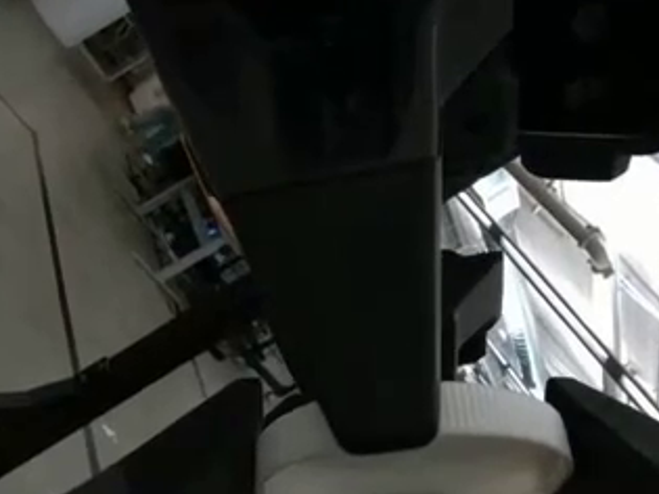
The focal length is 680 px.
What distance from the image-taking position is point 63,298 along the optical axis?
3.443 m

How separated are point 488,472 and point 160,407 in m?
3.747

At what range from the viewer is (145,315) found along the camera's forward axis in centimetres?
427.3

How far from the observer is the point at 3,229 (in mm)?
3290

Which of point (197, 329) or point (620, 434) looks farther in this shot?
point (197, 329)

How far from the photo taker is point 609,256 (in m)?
4.118

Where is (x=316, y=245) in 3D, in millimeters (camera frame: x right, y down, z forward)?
(-1, 0, 78)

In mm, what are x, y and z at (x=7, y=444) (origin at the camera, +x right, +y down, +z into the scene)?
(-292, 179, 607)

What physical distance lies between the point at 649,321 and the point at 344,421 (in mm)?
4452

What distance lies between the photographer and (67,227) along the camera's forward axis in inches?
156.92

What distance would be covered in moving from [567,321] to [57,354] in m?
3.316

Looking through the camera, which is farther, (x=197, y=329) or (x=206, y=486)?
(x=197, y=329)

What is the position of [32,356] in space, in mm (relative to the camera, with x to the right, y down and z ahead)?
(-1247, 464, 2845)

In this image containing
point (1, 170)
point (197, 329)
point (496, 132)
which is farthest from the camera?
point (1, 170)

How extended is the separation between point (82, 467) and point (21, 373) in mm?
450

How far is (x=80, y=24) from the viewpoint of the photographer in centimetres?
549.5

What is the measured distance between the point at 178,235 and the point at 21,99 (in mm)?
1518

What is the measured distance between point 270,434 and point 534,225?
4.989 meters

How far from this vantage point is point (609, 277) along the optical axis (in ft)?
13.523

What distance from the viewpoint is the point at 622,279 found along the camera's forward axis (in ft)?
13.559

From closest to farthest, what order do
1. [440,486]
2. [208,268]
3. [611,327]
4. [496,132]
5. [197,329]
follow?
1. [440,486]
2. [496,132]
3. [197,329]
4. [611,327]
5. [208,268]

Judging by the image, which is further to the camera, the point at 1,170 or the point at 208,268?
the point at 208,268

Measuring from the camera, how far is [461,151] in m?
0.165
